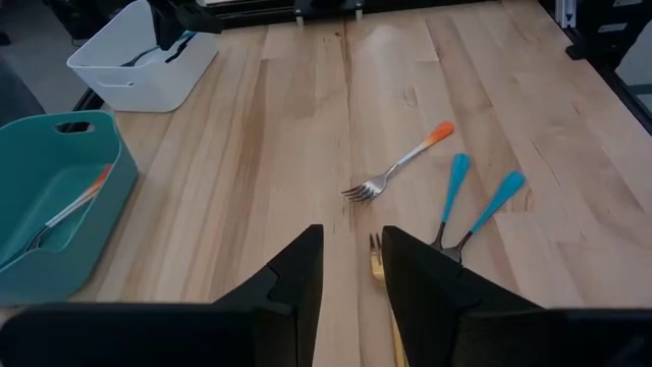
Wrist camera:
Give me the range from the camera to the surface at (509, 192). Give it in inches. Roughly is fine.
=> 13 in.
What is the depth value of the surface at (566, 35)? Give it in inches. Roughly is fine.
=> 20 in.
The surface at (153, 54) and the surface at (420, 210): which one is nearer to the camera?
=> The surface at (420, 210).
Estimate the real-world distance between the surface at (153, 54) and the surface at (566, 35). Give it in inches. Roughly is fine.
=> 26 in.
Less than 8.6 in from the camera: is that where the surface at (493, 81) is? True or false?
=> False.
camera to the surface at (141, 33) longer than camera to the surface at (223, 133)? True or false?
=> True.
